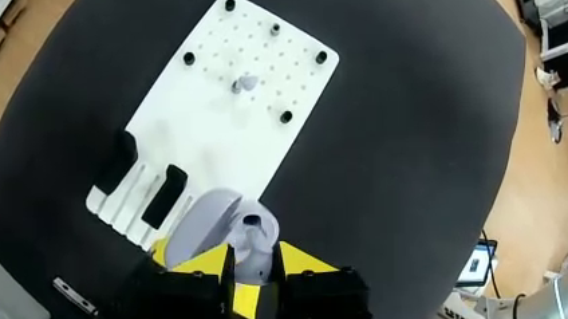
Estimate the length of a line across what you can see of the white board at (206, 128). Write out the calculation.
True size ~ 15.8 cm
Endpoints: (149, 92), (274, 172)
Size in pixels = sqrt((274 - 149)**2 + (172 - 92)**2) = 148 px
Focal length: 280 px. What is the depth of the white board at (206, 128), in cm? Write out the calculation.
Distance = focal length * true size / size in pixels = 280 * 15.8 / 148 = 29.9 cm
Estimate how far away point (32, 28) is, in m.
0.98
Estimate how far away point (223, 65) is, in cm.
29.4
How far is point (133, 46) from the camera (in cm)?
29.2
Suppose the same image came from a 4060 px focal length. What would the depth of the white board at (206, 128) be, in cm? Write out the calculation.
Distance = focal length * true size / size in pixels = 4060 * 15.8 / 148 = 433.4 cm
